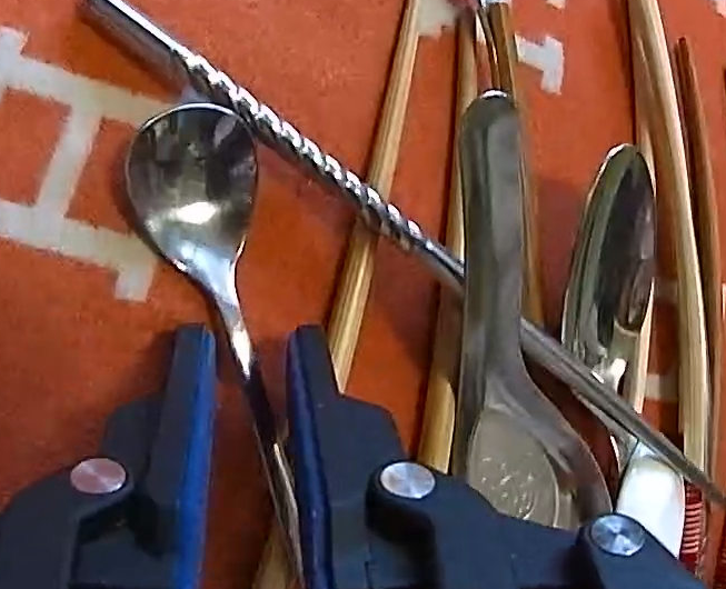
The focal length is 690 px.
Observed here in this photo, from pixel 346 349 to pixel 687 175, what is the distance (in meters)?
0.118

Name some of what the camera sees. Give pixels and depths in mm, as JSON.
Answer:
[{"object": "small round-bowled stainless spoon", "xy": [194, 189], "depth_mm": 124}]

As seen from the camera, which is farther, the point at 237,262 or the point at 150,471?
the point at 237,262

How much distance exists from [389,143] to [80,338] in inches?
2.99

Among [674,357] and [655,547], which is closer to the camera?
[655,547]

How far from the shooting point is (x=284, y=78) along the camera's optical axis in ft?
0.452

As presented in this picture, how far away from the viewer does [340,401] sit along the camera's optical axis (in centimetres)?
10.5

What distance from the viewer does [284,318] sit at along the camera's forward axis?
0.443 feet

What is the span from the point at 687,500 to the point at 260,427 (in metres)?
0.130

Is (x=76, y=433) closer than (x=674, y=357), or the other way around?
(x=76, y=433)

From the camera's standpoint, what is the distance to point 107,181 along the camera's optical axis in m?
0.120

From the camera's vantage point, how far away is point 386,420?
10.3 centimetres

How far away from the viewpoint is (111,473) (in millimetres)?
81

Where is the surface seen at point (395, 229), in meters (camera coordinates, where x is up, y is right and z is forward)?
(0.013, 0.007, 0.138)

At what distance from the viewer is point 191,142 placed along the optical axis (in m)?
0.123

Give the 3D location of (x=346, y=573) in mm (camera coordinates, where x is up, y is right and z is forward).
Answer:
(-33, -1, 76)

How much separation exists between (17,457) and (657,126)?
0.181 meters

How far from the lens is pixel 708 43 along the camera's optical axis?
0.700ft
